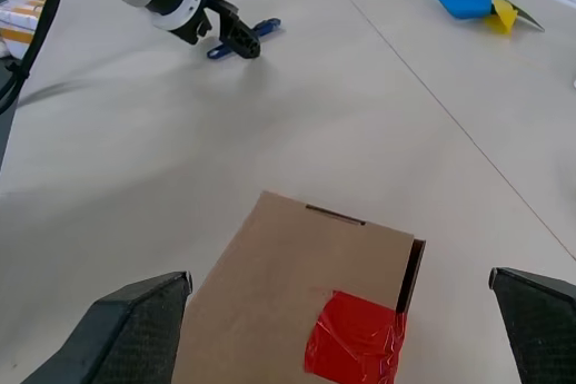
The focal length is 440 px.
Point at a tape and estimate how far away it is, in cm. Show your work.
Position in the image: (356, 340)
Edge pixels: (314, 329), (397, 358)
Apparent size = √((397 − 314)² + (358 − 329)²) = 88 px
Physical size ≈ 3.7 cm
Distance = focal length × physical size / apparent size = 440 × 3.7 / 88 = 18.5 cm
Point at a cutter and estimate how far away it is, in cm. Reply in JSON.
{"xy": [268, 27], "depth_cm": 51.0}
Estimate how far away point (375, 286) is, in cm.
20.8
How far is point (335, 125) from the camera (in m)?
0.403
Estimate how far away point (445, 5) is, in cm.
57.7
